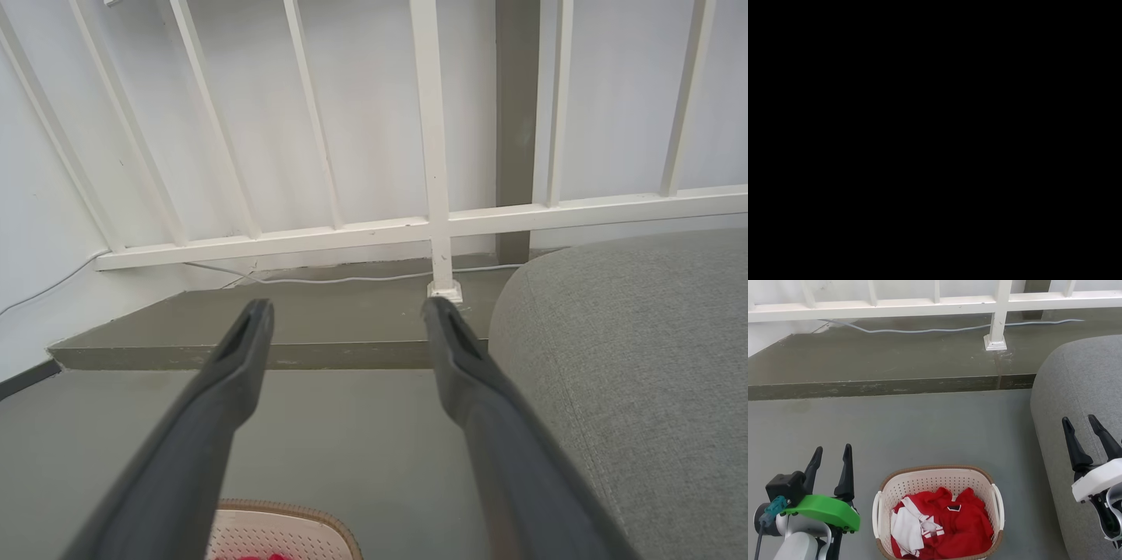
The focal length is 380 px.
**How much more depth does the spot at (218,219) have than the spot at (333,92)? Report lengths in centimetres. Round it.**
18 cm

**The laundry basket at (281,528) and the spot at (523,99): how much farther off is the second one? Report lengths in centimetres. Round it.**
36 cm

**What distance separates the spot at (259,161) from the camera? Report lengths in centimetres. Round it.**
98 cm

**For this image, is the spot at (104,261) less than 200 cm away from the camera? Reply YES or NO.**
YES

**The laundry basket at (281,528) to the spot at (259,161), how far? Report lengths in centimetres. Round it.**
84 cm

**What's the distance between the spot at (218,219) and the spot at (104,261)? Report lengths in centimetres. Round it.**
31 cm

